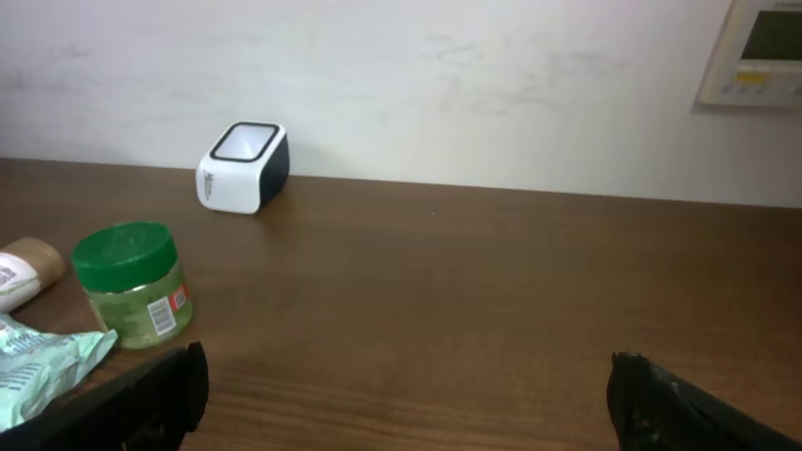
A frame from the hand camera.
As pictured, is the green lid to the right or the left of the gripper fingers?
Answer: left
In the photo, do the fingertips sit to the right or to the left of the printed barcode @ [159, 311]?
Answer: right
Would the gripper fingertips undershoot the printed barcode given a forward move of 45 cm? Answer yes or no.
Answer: no
